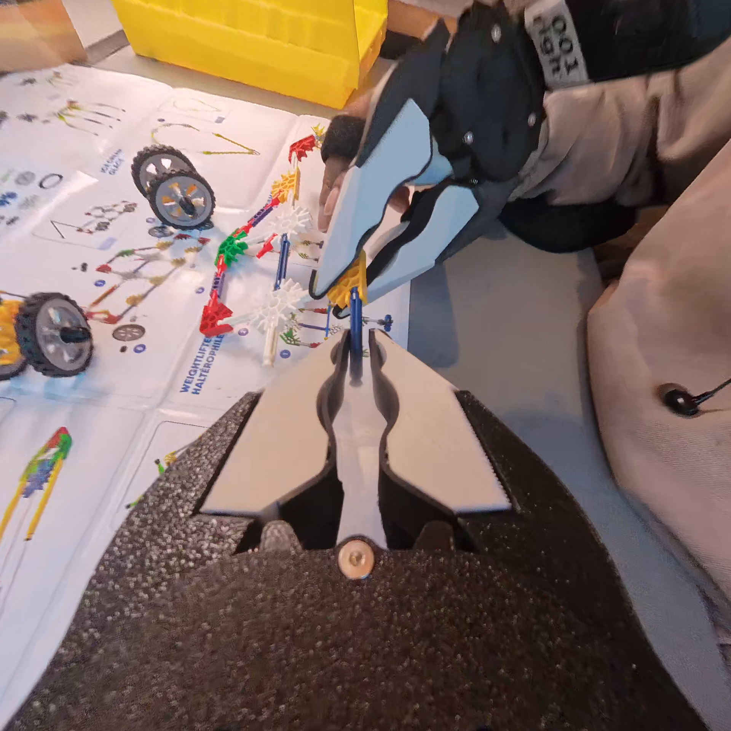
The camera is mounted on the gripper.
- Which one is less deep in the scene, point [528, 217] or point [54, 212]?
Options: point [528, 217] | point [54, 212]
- point [54, 212]
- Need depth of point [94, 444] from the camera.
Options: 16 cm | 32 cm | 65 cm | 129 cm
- 16 cm
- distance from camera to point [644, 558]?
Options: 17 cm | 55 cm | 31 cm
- 17 cm
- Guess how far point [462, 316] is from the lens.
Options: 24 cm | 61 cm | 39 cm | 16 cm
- 24 cm
